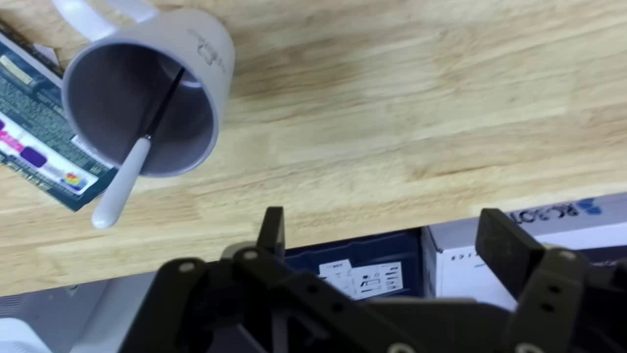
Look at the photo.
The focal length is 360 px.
checking depth order, point <86, 175> or the spoon nearer the camera? Answer in a sentence. The closer one is the spoon.
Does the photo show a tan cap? no
